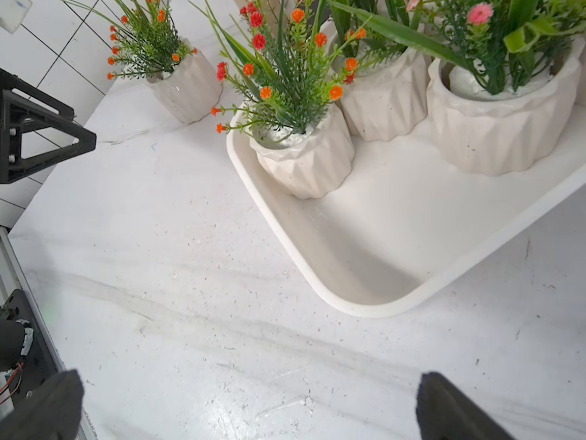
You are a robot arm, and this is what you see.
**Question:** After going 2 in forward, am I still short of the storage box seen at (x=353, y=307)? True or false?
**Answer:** True

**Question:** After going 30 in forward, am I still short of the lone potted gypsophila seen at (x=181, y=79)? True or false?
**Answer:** False

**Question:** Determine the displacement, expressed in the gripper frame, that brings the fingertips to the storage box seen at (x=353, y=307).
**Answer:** 6.8 cm right, 7.5 cm down, 10.9 cm forward

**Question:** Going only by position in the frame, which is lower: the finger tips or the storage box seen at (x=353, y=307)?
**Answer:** The finger tips

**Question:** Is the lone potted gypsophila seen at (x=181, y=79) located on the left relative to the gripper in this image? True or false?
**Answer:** True

